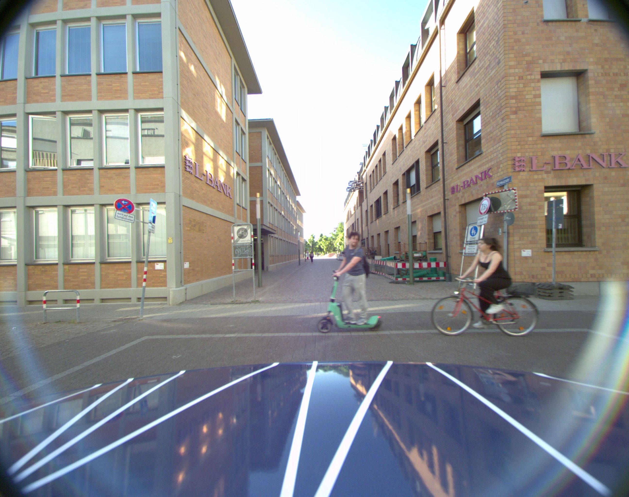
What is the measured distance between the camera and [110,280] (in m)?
7.44

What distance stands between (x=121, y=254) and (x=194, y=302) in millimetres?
2874

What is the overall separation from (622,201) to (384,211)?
15.2 m

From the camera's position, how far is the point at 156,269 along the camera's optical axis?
24.4ft

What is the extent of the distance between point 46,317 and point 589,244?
1723 centimetres

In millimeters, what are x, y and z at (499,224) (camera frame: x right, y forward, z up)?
(6311, 7595, 905)

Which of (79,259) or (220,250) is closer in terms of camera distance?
(79,259)

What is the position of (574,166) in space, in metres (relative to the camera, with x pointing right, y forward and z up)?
(8.28, 7.06, 2.68)

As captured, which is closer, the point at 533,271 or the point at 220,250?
the point at 533,271

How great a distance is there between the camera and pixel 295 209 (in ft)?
135

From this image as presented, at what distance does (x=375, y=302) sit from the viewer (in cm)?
406

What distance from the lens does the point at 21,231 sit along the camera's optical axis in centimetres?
743

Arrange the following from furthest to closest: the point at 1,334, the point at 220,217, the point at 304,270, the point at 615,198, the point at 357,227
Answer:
the point at 357,227 → the point at 304,270 → the point at 220,217 → the point at 615,198 → the point at 1,334

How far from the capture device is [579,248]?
7.40 metres

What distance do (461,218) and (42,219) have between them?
634 inches

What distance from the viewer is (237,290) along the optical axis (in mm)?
10505

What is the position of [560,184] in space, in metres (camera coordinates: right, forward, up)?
(7.84, 7.08, 2.14)

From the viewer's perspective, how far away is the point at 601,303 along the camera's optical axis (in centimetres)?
653

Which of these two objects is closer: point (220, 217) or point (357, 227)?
point (220, 217)

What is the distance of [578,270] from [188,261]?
1324 cm

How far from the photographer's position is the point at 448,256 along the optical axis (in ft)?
34.9

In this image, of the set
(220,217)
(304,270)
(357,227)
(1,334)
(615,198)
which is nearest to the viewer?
(1,334)

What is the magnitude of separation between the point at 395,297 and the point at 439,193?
671 centimetres
